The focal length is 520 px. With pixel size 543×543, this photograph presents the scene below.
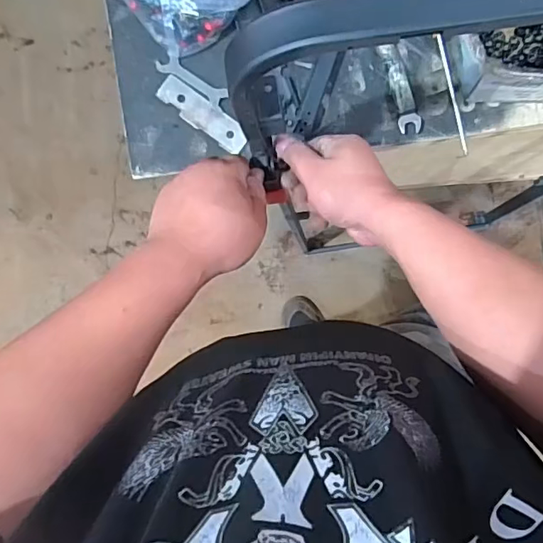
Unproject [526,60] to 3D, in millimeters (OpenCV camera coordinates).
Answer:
(319, -261, 596)

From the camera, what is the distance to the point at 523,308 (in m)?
0.338

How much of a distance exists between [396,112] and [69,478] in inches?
19.98

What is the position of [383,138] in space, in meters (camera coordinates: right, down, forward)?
(0.142, -0.162, 0.617)

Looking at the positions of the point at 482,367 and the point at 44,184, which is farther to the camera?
the point at 44,184

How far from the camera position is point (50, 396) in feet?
1.110

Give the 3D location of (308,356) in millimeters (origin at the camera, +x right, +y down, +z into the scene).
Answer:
(28, 59, 357)

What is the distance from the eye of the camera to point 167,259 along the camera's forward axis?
399mm

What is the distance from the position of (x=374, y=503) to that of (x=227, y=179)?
27.3cm

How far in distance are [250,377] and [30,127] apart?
136.2 cm

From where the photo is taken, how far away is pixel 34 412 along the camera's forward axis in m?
0.332

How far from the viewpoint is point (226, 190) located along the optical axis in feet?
1.390

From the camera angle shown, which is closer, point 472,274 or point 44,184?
point 472,274

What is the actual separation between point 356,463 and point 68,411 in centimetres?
18.6

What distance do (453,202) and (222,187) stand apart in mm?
1104

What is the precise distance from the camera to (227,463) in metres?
0.276

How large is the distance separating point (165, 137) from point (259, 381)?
0.402m

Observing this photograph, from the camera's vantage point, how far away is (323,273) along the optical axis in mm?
1390

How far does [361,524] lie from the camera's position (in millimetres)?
238

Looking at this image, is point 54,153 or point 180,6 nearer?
point 180,6

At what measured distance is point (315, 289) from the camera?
4.596 feet

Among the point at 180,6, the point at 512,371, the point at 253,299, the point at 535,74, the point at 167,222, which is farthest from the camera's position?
the point at 253,299

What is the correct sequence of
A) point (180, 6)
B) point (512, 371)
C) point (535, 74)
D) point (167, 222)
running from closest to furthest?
point (512, 371) → point (167, 222) → point (535, 74) → point (180, 6)
